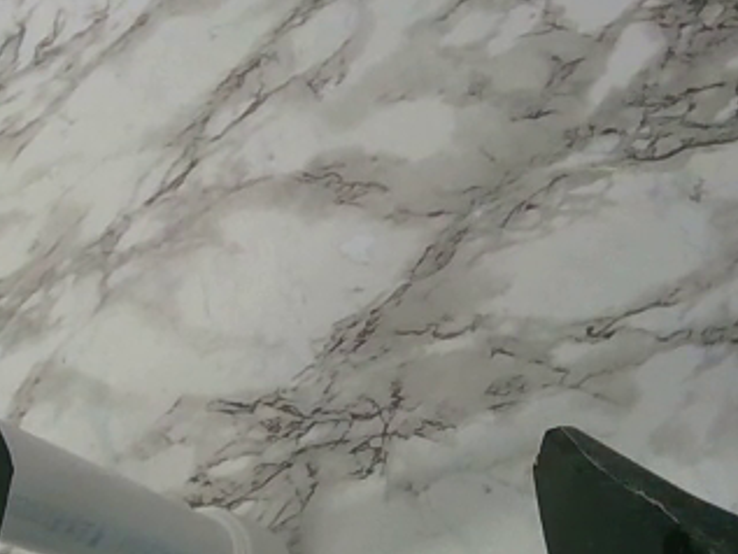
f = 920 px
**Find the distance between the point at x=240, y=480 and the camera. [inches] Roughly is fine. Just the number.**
13

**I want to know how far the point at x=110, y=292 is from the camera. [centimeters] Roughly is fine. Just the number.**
40

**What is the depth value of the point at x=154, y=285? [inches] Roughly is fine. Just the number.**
15

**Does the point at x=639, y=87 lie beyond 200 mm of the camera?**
yes

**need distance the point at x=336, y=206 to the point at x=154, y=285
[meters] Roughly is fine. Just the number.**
0.09

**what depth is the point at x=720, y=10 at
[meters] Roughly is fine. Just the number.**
0.36

